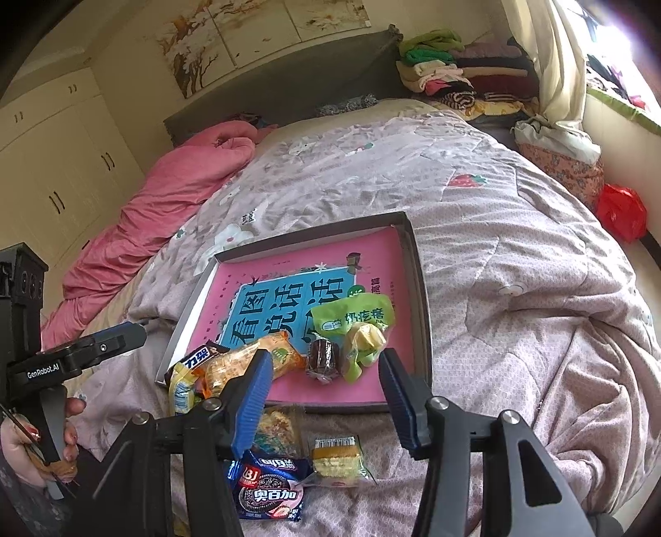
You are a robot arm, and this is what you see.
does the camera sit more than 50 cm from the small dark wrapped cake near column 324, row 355 no
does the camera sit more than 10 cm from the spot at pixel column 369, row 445 yes
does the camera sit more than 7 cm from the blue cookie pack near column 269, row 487 yes
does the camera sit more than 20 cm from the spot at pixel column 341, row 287 yes
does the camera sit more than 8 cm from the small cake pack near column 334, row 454 yes
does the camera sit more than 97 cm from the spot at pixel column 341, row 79 yes
